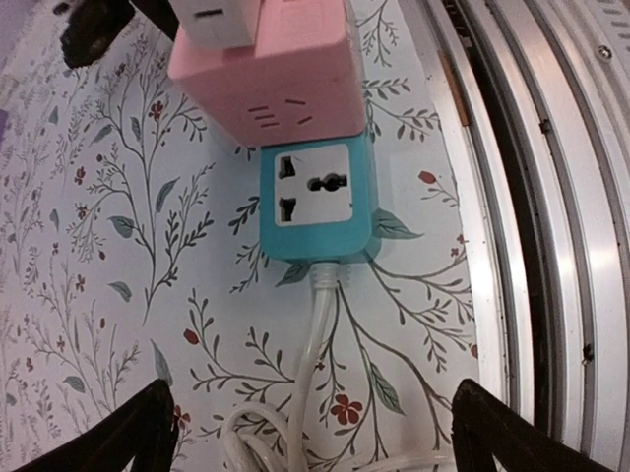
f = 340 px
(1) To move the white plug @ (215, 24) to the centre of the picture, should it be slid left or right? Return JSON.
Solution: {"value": "right"}
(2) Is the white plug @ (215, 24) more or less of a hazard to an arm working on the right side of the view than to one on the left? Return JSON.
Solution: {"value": "less"}
